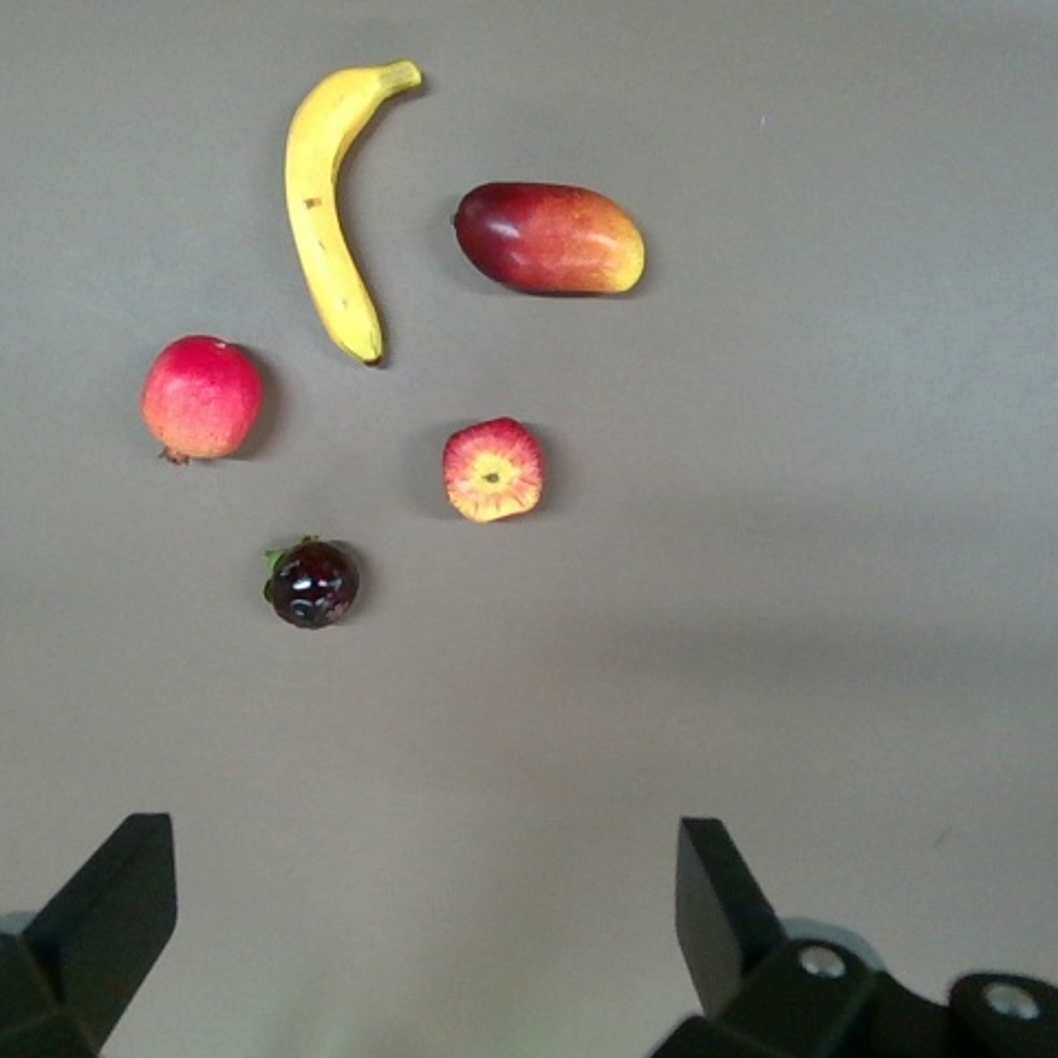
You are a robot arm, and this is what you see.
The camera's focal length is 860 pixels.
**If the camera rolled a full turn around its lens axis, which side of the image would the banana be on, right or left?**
Left.

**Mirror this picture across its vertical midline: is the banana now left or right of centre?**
Right.

